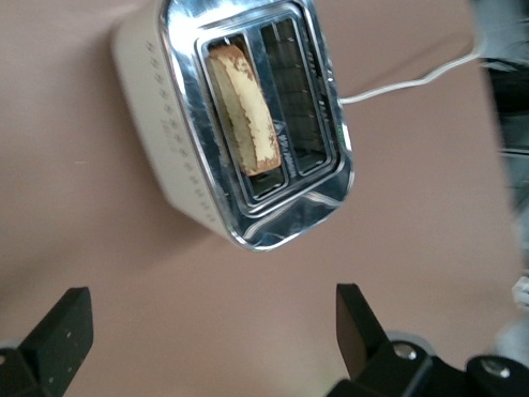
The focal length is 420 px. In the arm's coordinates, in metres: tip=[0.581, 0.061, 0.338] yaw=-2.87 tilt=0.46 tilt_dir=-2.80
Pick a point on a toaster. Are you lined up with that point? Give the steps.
Toaster: at (241, 12)
Going straight down, the gripper lands at: (98, 174)
Offset right in the image ≈ 0.095 m
Offset up in the image ≈ 0.150 m
Image right, in the arm's axes = (cos(yaw), sin(yaw)) = (cos(-2.87), sin(-2.87)) = (-0.963, -0.268)
Image up, in the arm's axes = (-sin(yaw), cos(yaw)) = (0.268, -0.963)
Move = offset right * image right + offset up * image up = 0.095 * (-0.963, -0.268) + 0.150 * (0.268, -0.963) = (-0.051, -0.170) m
Goal = tip + move = (0.581, 0.061) + (-0.051, -0.170) = (0.530, -0.109) m
Length of the move = sqrt((-0.051)^2 + (-0.170)^2) = 0.177 m
Lined up (within 0.02 m)? 0.177 >= 0.02, so no
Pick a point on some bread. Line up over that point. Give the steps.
Bread: at (253, 140)
Going straight down, the gripper lands at: (98, 174)
Offset right in the image ≈ 0.097 m
Offset up in the image ≈ 0.047 m
Image right, in the arm's axes = (cos(yaw), sin(yaw)) = (cos(-2.87), sin(-2.87)) = (-0.963, -0.268)
Image up, in the arm's axes = (-sin(yaw), cos(yaw)) = (0.268, -0.963)
Move = offset right * image right + offset up * image up = 0.097 * (-0.963, -0.268) + 0.047 * (0.268, -0.963) = (-0.081, -0.071) m
Goal = tip + move = (0.581, 0.061) + (-0.081, -0.071) = (0.500, -0.010) m
Length of the move = sqrt((-0.081)^2 + (-0.071)^2) = 0.108 m
Lined up to begin with (within 0.02 m)? 0.108 >= 0.02, so no
